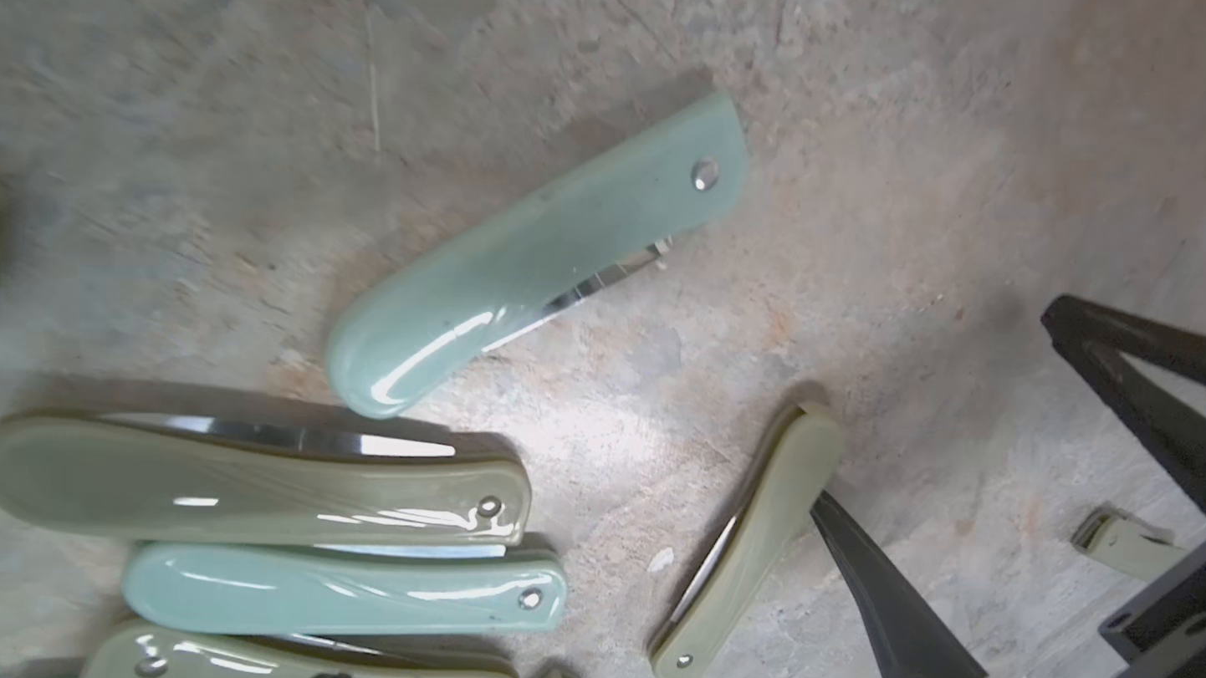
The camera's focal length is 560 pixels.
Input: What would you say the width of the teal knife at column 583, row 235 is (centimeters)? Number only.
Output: 2.3
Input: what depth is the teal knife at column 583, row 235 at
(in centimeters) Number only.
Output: 11.4
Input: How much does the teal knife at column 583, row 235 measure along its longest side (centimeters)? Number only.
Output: 9.5
